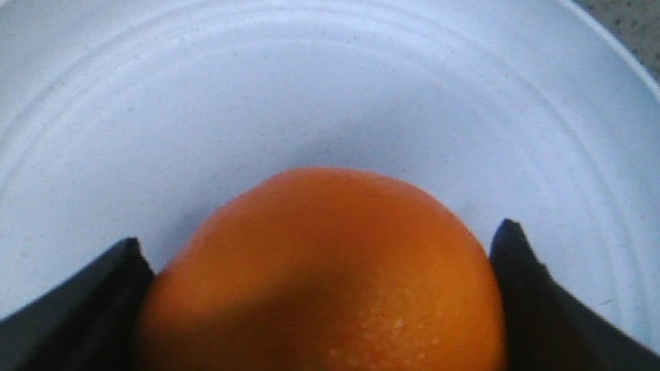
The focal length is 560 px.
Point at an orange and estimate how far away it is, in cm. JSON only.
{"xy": [333, 288], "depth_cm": 8.7}
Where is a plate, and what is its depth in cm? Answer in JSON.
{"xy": [193, 58], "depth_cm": 17.9}
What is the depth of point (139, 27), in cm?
17.1
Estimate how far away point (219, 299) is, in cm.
9.0
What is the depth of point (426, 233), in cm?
9.8
